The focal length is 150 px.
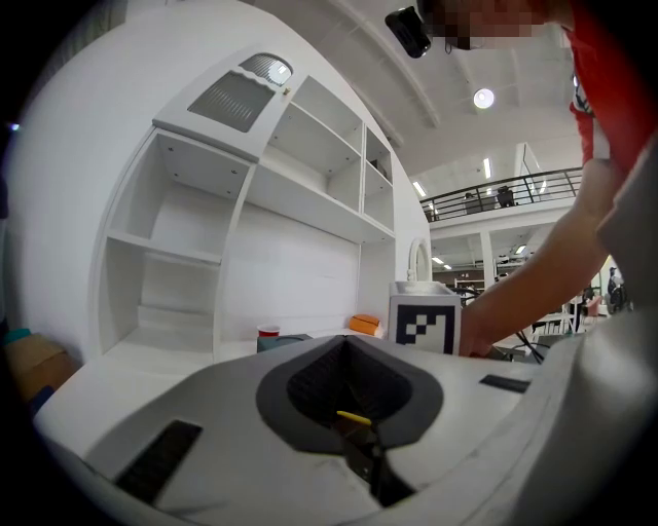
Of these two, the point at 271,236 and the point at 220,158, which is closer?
the point at 220,158

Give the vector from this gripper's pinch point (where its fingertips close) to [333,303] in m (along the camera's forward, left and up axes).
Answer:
(0.646, 0.007, -0.151)

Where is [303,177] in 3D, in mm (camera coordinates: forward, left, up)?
(682, 141, 411)

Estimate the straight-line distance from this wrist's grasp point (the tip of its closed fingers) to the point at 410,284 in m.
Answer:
0.082

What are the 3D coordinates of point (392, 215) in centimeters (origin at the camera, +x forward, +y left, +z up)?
(77.6, -31.2, 25.3)

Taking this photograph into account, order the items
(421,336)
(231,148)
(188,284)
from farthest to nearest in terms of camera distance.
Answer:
(188,284), (231,148), (421,336)

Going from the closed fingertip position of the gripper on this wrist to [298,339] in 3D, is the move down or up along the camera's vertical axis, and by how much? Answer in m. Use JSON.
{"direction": "down", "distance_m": 0.159}

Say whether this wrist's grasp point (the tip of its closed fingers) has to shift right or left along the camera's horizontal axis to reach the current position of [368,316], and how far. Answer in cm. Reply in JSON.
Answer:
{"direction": "right", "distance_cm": 16.5}

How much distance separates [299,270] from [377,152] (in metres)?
0.864

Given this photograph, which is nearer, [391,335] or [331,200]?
[391,335]

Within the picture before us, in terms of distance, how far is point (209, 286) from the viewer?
1.358 feet

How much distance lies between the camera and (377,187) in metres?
0.808

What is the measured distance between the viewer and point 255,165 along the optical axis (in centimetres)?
32.4

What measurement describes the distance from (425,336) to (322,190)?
2.573ft

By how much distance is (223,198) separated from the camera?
44.3 centimetres

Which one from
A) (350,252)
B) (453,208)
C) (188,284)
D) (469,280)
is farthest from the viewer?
(469,280)

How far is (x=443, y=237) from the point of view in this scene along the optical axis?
320.2 centimetres

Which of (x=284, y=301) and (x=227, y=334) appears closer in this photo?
(x=227, y=334)

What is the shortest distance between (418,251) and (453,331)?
174.2cm

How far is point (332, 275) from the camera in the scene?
761 mm

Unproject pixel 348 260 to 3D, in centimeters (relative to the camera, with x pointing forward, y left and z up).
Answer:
(83.9, -8.0, 1.2)

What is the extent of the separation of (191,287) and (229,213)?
0.892 feet

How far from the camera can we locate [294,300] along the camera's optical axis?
0.625 m

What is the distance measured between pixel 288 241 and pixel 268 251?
3.65 inches

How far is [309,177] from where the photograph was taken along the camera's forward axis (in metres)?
0.704

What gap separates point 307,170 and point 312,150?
11.0 centimetres

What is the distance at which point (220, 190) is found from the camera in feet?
1.326
